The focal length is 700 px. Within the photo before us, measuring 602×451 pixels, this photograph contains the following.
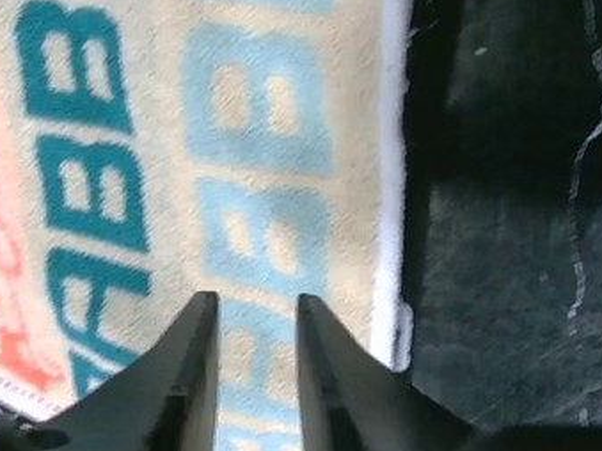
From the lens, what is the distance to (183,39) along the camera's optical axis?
170 mm

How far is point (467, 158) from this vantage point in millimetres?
163

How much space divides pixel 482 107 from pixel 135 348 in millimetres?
137

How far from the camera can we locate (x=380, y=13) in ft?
0.482

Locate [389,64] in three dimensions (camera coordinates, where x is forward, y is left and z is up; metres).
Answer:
(0.152, -0.019, 0.035)

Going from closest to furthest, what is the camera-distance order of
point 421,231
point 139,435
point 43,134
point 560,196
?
point 139,435
point 560,196
point 421,231
point 43,134

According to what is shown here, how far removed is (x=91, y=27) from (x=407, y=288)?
0.360 feet

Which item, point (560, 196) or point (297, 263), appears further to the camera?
point (297, 263)

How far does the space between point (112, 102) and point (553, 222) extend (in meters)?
0.119

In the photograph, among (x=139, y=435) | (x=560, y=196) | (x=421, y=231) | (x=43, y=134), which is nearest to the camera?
(x=139, y=435)

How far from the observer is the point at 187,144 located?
184 mm

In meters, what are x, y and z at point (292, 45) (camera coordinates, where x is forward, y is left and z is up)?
(0.158, 0.002, 0.041)

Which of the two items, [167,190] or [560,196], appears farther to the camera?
[167,190]

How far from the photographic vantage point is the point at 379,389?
9.4 cm

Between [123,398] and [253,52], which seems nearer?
[123,398]

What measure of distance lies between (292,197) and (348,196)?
0.015m

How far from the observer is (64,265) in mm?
231

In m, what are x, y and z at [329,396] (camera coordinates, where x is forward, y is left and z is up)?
(0.096, -0.004, -0.024)

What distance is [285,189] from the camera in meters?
0.176

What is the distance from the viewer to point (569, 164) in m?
0.153

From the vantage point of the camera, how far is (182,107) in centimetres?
18.0

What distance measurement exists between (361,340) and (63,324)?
0.116m

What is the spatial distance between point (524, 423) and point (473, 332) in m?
0.029
